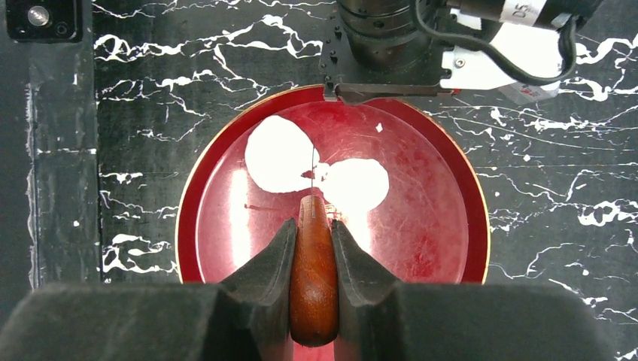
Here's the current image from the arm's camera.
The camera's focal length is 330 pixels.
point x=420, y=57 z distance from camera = 21.0 cm.
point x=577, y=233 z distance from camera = 33.9 cm.
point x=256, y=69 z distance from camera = 33.4 cm.
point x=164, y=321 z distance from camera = 3.2 cm.
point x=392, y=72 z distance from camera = 21.8 cm.
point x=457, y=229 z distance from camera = 33.6 cm.
